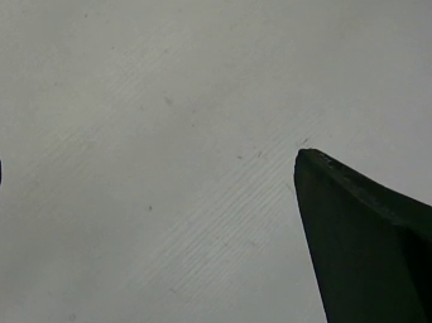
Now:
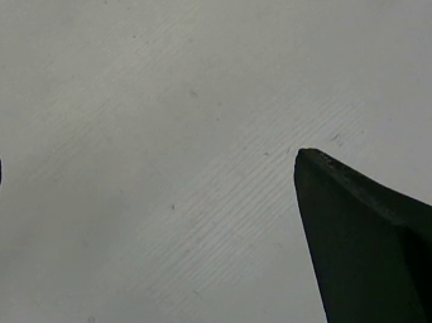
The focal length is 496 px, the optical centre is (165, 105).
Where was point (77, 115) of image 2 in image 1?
[59, 121]
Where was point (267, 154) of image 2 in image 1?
[240, 157]
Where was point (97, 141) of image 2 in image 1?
[78, 146]
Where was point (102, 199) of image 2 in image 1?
[83, 201]
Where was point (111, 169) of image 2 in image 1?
[91, 172]
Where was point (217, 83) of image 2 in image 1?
[192, 91]
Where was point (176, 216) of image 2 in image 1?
[153, 216]
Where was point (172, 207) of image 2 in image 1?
[149, 208]
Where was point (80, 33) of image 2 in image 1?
[61, 44]
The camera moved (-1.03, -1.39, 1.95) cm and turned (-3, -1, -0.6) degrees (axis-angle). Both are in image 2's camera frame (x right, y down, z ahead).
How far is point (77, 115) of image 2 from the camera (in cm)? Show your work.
Match in image 1: (59, 121)
Lens distortion: small
With the camera's turn undone = (59, 121) rotated by (3, 1, 0.6) degrees = (68, 94)
Disparity in y = 94 - 115 = -21 px
Pixels from centre = 94 - 105 = -11 px
Depth = (focal length × move down - pixels from centre × move ahead) / disparity = (496 × (-1.39) - (-11) × 1.95) / (-21) = (-689.44 - (-21.45)) / (-21) = -667.99 / (-21) = 31.8 cm
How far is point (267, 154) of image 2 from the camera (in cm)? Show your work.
Match in image 1: (240, 157)
Lens distortion: small
With the camera's turn undone = (240, 157) rotated by (3, 1, 0.6) degrees = (248, 132)
Disparity in y = 132 - 154 = -22 px
Pixels from centre = 132 - 105 = 27 px
Depth = (focal length × move down - pixels from centre × move ahead) / disparity = (496 × (-1.39) - 27 × 1.95) / (-22) = (-689.44 - 52.65) / (-22) = -742.09 / (-22) = 33.7 cm
